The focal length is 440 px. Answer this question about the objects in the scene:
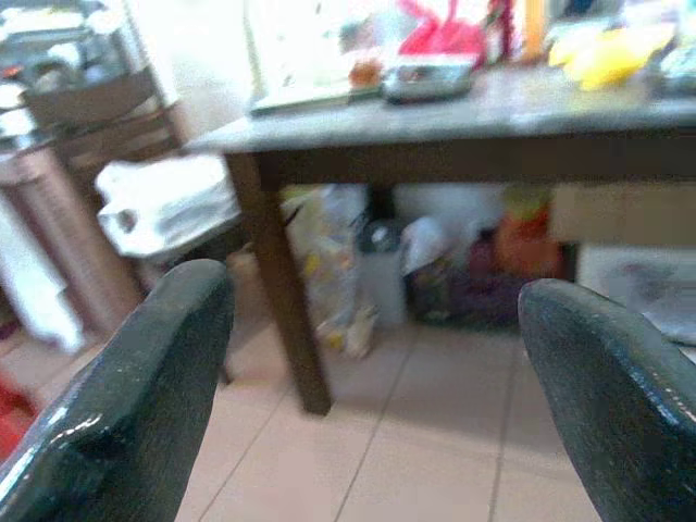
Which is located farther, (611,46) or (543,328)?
(611,46)

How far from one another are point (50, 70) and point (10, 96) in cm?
16.5

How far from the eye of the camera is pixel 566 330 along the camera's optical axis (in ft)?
0.271

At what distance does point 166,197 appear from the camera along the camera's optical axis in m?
1.066

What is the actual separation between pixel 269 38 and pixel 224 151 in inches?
25.78

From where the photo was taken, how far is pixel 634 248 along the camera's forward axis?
3.213 ft

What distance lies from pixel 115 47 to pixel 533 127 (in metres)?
1.386

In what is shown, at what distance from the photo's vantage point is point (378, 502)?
875 millimetres

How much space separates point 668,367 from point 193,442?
0.249ft

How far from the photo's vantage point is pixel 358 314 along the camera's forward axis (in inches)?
48.59

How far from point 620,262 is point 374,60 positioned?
2.293ft

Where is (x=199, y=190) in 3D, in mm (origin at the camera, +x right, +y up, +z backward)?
(-383, 171, -1107)

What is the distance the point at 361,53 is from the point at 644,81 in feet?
1.529

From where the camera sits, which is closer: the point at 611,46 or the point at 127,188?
the point at 611,46

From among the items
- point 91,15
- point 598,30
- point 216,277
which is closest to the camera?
point 216,277

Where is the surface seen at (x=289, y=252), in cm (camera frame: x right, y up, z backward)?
(-12.4, 1.2, -88.6)

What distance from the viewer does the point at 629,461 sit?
0.216 feet

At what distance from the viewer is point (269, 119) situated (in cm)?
82.6

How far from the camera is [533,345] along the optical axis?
0.318ft

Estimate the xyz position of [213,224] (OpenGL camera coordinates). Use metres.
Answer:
(-0.358, 0.089, -1.144)

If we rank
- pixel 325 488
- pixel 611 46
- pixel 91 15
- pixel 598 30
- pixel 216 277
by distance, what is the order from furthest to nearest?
pixel 91 15
pixel 325 488
pixel 598 30
pixel 611 46
pixel 216 277

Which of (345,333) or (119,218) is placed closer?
(119,218)

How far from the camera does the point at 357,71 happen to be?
81.5 centimetres
